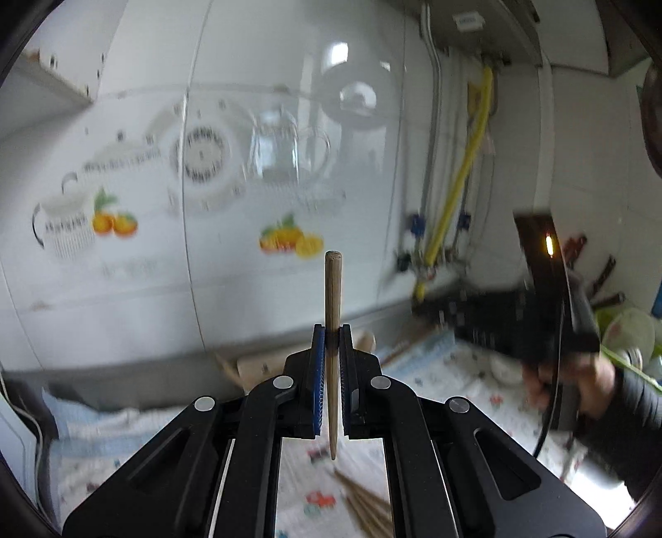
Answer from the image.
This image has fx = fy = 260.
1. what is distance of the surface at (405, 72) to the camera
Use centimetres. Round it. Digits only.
34
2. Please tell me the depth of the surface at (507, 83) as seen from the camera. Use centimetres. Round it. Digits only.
41
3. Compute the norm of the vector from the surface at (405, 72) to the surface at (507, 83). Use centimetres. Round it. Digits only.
35
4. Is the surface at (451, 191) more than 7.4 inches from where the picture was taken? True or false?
true
